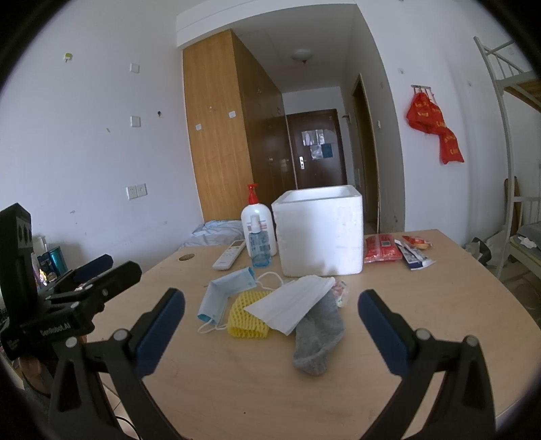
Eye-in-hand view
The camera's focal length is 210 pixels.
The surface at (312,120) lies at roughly 365 centimetres from the camera.
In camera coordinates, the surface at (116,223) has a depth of 104 centimetres.
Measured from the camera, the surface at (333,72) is 263 centimetres away.
